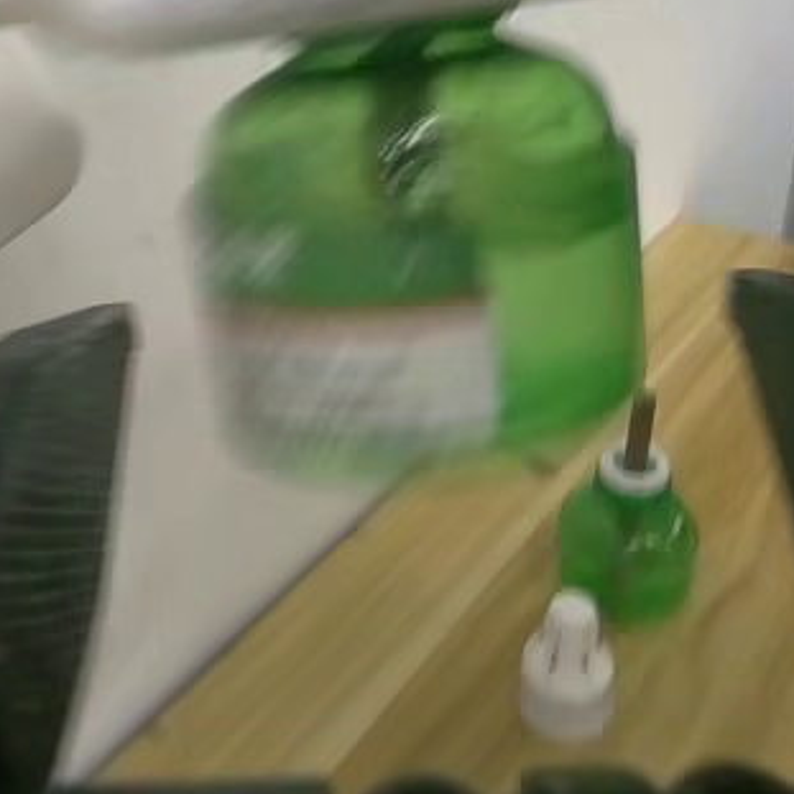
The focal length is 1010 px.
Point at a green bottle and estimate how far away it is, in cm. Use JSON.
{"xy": [626, 534], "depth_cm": 33.1}
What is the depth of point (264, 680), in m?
0.337
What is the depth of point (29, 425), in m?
0.075
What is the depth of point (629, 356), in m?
0.109
